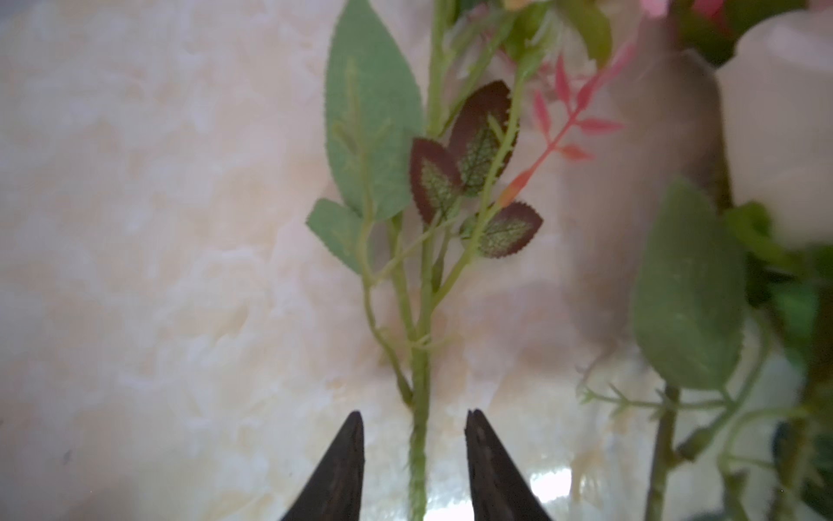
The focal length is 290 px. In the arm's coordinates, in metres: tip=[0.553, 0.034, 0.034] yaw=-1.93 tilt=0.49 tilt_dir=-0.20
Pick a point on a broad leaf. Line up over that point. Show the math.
Broad leaf: at (473, 143)
Where the gripper would land: (413, 408)
Offset right in the image ≈ 0.021 m
Offset up in the image ≈ 0.086 m
Image right, in the arm's axes = (cos(yaw), sin(yaw)) = (cos(-1.93), sin(-1.93)) = (-0.352, -0.936)
Image up, in the arm's axes = (-sin(yaw), cos(yaw)) = (0.936, -0.352)
Move = offset right × image right + offset up × image up = 0.021 × (-0.352, -0.936) + 0.086 × (0.936, -0.352) = (0.073, -0.050) m
Target = tip + move = (0.553, 0.034) + (0.073, -0.050) = (0.626, -0.016) m
Distance to move = √(0.073² + (-0.050)²) = 0.088 m
Lined up before moving (within 0.02 m)? 0.088 ≥ 0.02, so no
